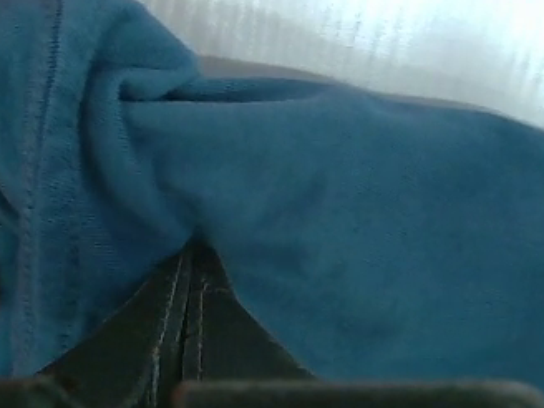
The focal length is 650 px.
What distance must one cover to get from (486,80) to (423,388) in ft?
0.45

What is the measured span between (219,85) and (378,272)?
0.06 meters

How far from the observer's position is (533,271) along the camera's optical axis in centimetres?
16.2

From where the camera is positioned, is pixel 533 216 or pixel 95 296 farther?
pixel 533 216

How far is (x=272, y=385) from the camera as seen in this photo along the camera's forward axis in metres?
0.04

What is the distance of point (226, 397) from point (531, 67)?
0.15 meters

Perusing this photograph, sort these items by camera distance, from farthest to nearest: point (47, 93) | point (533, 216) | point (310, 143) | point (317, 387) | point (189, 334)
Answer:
1. point (533, 216)
2. point (310, 143)
3. point (47, 93)
4. point (189, 334)
5. point (317, 387)

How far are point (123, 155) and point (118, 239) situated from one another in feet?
0.06

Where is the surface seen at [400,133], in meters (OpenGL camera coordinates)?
(0.028, 0.016, -0.145)

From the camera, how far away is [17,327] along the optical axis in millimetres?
144

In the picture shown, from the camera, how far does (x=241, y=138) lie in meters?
0.13

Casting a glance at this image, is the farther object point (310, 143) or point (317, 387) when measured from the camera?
point (310, 143)

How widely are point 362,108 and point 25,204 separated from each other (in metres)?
0.07

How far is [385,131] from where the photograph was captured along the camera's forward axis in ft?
0.47

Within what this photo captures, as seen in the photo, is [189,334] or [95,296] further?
[95,296]

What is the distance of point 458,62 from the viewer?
0.508ft

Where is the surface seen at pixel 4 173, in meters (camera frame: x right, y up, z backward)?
(-0.052, 0.006, -0.122)

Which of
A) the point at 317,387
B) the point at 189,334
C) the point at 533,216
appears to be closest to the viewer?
the point at 317,387

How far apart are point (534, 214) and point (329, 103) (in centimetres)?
5.9

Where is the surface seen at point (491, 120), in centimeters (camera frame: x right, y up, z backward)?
(5.0, 1.9, -15.3)

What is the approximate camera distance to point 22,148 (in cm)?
12.0

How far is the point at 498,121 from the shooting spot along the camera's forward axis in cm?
15.3

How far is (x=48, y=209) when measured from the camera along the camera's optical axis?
0.409 ft
